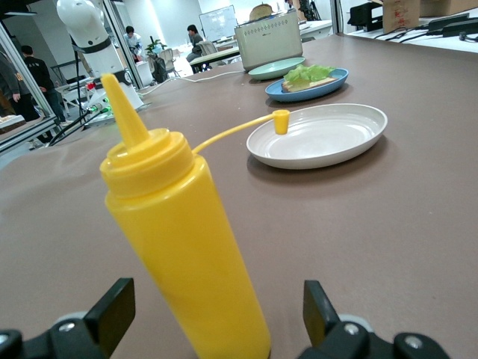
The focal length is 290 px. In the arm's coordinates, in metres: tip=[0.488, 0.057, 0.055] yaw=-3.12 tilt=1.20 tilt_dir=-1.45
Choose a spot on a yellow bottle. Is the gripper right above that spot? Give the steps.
Yellow bottle: at (163, 201)
Spot straight below the gripper: (221, 286)
Offset right in the picture ≈ 0.002 m
Offset up in the picture ≈ -0.023 m (measured in the arm's xy plane; from this camera angle, the point appears above the landing spot)
Picture right, in the arm's axes = (cos(yaw), sin(yaw)) = (cos(-3.12), sin(-3.12)) = (-1.000, -0.022)
Picture up, in the arm's axes = (-sin(yaw), cos(yaw)) = (0.022, -1.000)
Move = offset right × picture right + offset up × picture up = 0.002 × (-1.000, -0.022) + (-0.023) × (0.022, -1.000) = (-0.003, 0.023) m
Target = tip + move = (0.488, 0.057) + (-0.003, 0.023) = (0.485, 0.080) m
Length of the move = √((-0.003)² + 0.023²) = 0.023 m
Lined up (within 0.02 m)? 0.023 ≥ 0.02, so no
